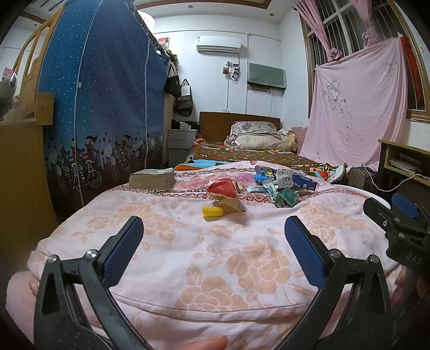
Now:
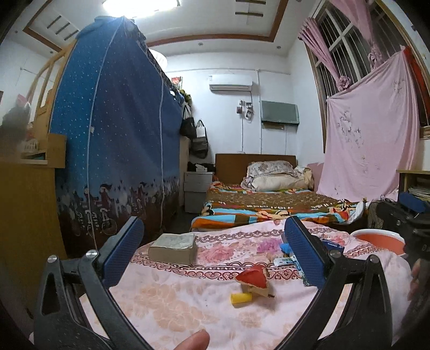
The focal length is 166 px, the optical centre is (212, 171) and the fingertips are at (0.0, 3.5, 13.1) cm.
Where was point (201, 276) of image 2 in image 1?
[176, 197]
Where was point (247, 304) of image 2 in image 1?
[218, 218]
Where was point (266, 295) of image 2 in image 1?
[236, 207]
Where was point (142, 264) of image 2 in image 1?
[122, 190]
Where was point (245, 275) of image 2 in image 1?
[216, 187]
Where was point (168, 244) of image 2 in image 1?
[147, 172]
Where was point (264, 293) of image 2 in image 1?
[234, 204]
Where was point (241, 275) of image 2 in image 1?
[211, 187]
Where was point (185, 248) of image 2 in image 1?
[162, 174]
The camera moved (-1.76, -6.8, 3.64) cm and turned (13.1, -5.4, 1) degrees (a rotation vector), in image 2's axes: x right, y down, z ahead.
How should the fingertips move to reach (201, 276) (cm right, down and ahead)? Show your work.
Match in image 1: (176, 197)
Lens distortion: too large to triangulate
Estimated depth: about 24.1 cm
Right of the camera: about -1.9 cm
Down from the camera: about 17.9 cm
From the fingertips = (right, down, depth) - fingertips = (-1.9, 17.9, 24.1) - (0.0, 3.5, 13.1) = (-1.9, 14.4, 11.0) cm
Would closing now pinch that exact spot? no
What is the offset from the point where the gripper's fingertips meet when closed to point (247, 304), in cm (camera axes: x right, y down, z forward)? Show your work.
Match in image 1: (218, 218)
Lens distortion: too large to triangulate
Estimated depth: about 17.4 cm
Right of the camera: about 4.9 cm
Down from the camera: about 18.7 cm
From the fingertips = (right, down, depth) - fingertips = (4.9, 18.7, 17.4) - (0.0, 3.5, 13.1) = (4.9, 15.2, 4.3) cm
Would closing now pinch that exact spot? no
